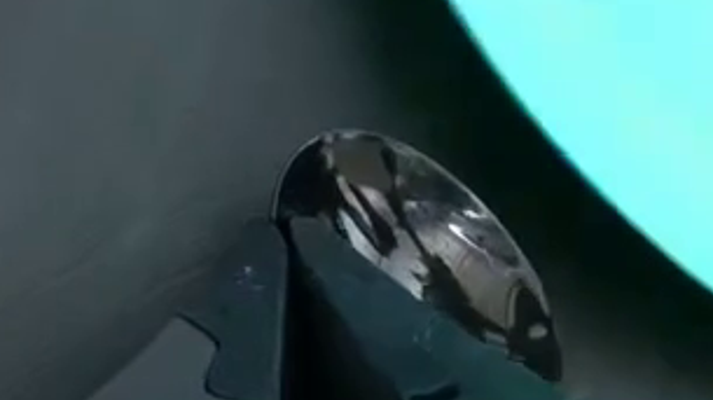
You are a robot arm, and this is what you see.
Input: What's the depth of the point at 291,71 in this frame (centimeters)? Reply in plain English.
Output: The depth is 13.7 centimeters.
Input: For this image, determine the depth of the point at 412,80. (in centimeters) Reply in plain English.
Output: It's roughly 14.6 centimeters from the lens.
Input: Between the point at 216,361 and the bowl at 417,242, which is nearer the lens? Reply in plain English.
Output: It looks like the point at 216,361 is nearer.
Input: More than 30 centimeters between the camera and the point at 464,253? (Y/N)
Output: N
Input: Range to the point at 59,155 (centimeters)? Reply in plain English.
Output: I'd estimate 11.7 centimeters.
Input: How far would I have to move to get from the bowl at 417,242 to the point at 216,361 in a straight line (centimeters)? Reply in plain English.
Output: My estimate is 6.6 centimeters.
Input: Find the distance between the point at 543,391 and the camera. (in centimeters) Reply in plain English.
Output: Maybe 6.6 centimeters.
